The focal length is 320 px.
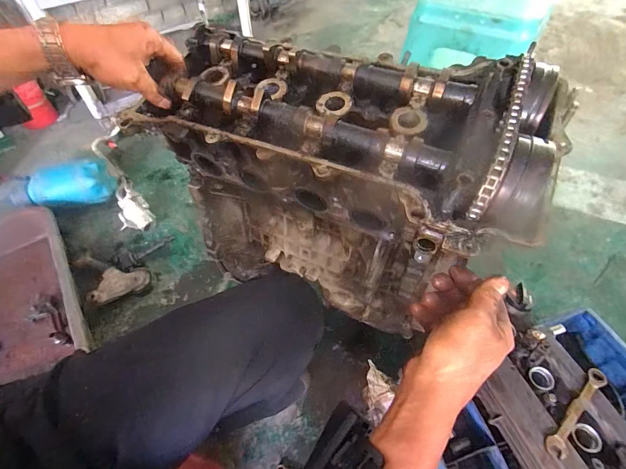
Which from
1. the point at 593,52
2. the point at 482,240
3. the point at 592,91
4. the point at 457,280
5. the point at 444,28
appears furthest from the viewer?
the point at 593,52

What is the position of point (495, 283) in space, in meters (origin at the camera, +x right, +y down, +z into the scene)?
(0.154, 0.041, 0.269)

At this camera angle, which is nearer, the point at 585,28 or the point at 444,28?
the point at 444,28

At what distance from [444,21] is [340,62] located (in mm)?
566

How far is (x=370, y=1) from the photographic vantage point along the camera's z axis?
192.7 centimetres

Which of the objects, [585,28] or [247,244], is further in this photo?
[585,28]

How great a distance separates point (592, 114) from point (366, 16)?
49.64 inches

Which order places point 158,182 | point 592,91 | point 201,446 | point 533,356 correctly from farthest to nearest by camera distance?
point 592,91 > point 158,182 > point 201,446 > point 533,356

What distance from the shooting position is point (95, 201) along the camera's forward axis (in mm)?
935

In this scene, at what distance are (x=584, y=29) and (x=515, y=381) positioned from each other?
2.081m

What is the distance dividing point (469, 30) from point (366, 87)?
0.556 metres

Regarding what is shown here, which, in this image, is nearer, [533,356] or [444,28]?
[533,356]

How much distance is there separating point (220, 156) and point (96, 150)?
0.837m

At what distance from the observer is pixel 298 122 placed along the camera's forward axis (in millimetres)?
339

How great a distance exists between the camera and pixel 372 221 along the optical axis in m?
0.393

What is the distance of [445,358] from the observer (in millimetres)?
236

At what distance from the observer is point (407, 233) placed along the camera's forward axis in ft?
1.289

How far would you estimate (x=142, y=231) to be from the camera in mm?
914

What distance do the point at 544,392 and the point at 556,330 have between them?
123 millimetres

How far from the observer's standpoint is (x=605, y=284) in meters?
0.826

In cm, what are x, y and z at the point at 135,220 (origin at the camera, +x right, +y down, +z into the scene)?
(-50.5, -4.0, 90.3)

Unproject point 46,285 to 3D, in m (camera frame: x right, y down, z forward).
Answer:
(-0.681, 0.132, 0.812)

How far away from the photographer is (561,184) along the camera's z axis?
1.021 meters
